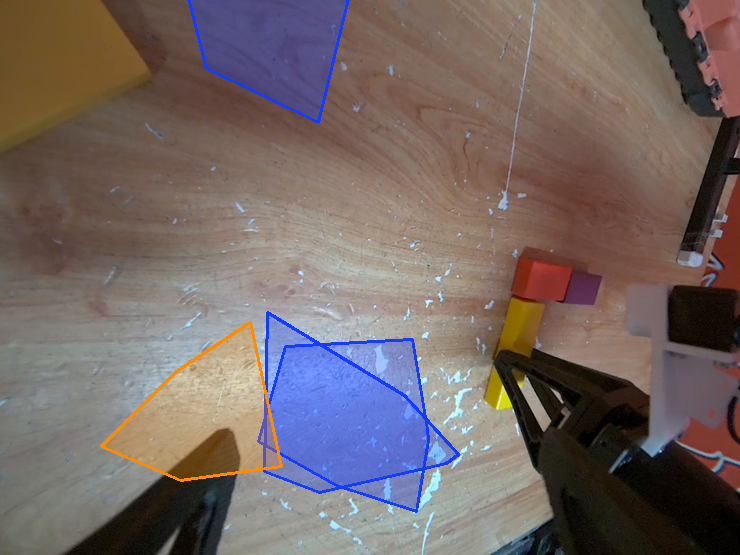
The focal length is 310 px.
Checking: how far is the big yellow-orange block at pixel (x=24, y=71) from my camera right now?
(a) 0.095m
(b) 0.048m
a
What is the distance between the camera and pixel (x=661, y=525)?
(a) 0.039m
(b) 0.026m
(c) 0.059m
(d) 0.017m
c
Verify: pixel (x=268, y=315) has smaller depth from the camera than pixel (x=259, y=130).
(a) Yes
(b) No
b
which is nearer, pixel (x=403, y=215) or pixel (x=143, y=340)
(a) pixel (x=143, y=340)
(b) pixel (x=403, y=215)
a
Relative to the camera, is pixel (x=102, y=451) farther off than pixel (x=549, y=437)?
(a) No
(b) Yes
b
